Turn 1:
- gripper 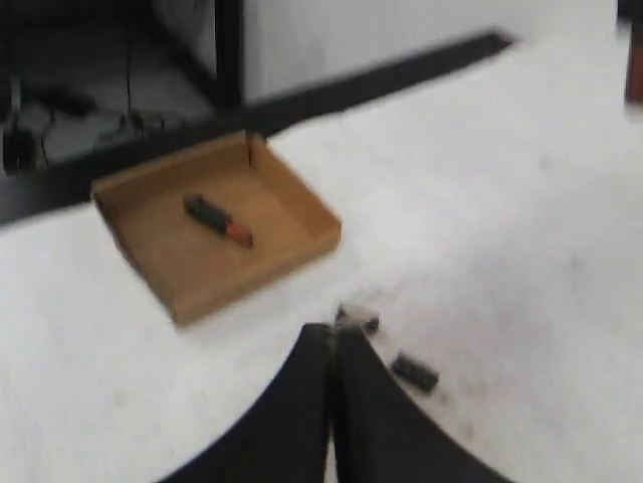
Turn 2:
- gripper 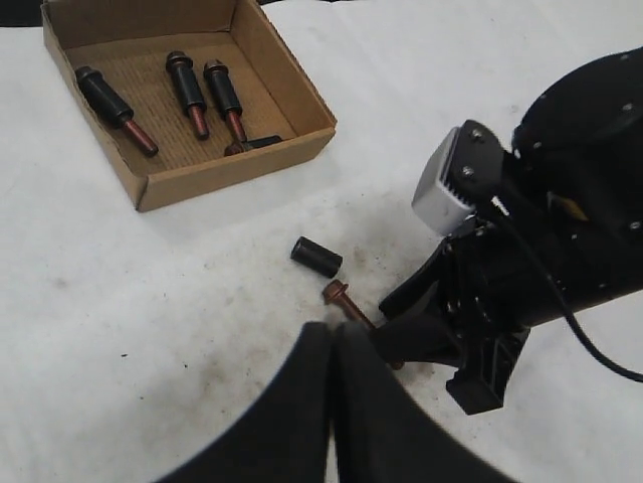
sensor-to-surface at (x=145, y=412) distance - 26.8cm
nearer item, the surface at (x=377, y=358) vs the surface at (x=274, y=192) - the surface at (x=377, y=358)
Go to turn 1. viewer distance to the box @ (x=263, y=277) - 39.4cm
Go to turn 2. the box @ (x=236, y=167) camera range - 33.5cm
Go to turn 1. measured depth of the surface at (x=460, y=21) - 80.2cm
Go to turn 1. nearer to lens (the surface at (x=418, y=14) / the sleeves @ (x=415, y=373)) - the sleeves @ (x=415, y=373)
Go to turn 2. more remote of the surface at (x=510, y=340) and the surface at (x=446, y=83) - the surface at (x=446, y=83)
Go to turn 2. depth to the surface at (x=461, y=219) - 23.5cm
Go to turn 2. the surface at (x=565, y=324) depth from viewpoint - 43.4cm
